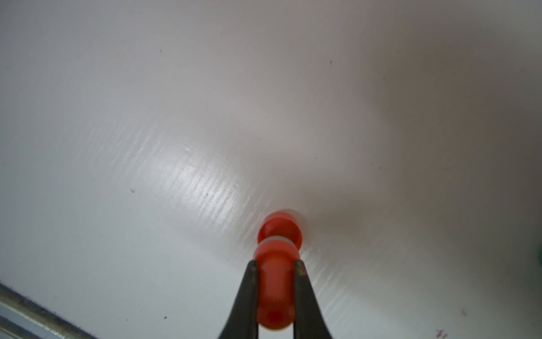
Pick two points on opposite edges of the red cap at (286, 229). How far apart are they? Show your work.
Physical size ≈ 2.4 cm
Opposite edges: (261, 226), (301, 232)
Size in pixels = √((301 - 261)² + (232 - 226)²) = 40 px
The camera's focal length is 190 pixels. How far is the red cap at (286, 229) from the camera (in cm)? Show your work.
Distance = focal length · physical size / size in pixels = 190 · 2.4 / 40 = 11.4 cm
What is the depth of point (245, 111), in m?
0.11
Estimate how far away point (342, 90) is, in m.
0.11
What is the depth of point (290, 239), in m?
0.11
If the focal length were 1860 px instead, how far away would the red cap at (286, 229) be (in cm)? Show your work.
Distance = focal length · physical size / size in pixels = 1860 · 2.4 / 40 = 111.6 cm
